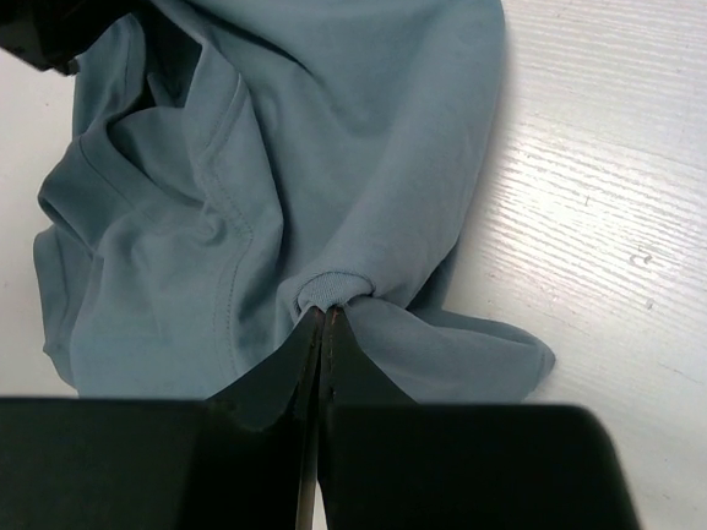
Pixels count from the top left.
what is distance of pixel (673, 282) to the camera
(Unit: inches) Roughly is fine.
9
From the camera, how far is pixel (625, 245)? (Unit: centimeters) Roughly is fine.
24
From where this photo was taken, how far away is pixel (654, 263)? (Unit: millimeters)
235
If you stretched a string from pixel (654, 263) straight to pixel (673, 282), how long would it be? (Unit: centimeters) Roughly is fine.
1
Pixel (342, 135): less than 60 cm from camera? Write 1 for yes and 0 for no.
1
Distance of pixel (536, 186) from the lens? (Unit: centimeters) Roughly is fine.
26
